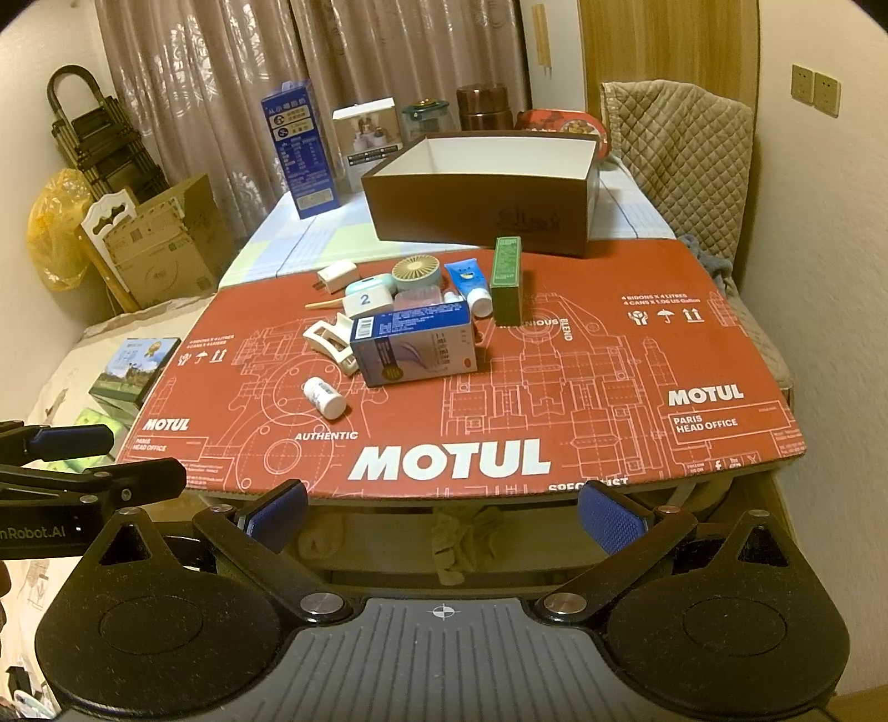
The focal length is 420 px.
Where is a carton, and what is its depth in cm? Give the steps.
Position in the image: (427, 342)
Edge pixels: (354, 353), (473, 335)
Apparent size = √((473 − 354)² + (353 − 335)²) = 120 px
True size ≈ 11.7 cm
Depth = focal length × true size / apparent size = 420 × 11.7 / 120 = 41.0 cm
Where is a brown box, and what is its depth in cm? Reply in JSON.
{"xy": [177, 249], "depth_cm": 116.7}
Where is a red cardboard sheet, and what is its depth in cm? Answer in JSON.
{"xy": [630, 374], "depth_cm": 39.0}
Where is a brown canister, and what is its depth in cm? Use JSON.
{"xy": [482, 104], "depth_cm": 69.2}
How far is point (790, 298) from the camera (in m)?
0.76
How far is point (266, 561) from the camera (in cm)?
6.7
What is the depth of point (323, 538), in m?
0.74
